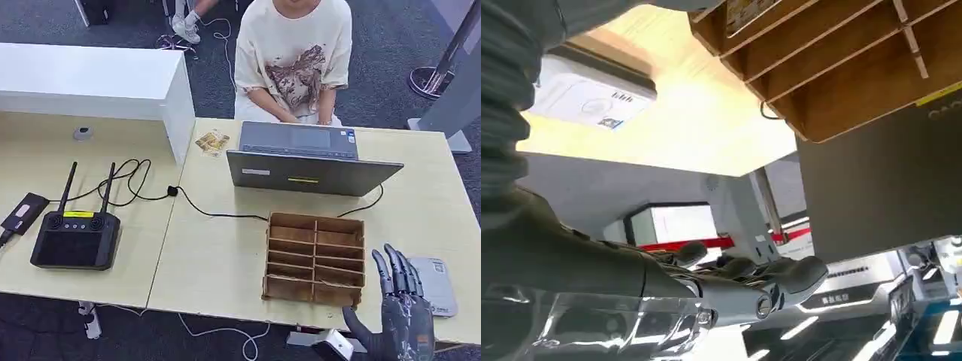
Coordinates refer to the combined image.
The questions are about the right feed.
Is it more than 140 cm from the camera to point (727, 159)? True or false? false
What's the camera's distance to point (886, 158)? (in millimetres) Its depth is about 324 mm.
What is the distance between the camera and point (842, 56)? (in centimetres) Roughly 20.9 cm.
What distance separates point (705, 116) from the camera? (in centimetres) Around 47.9 cm.
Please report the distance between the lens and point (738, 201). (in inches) 63.7 in or so.
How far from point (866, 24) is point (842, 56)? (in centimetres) Best guess: 2.4 cm.
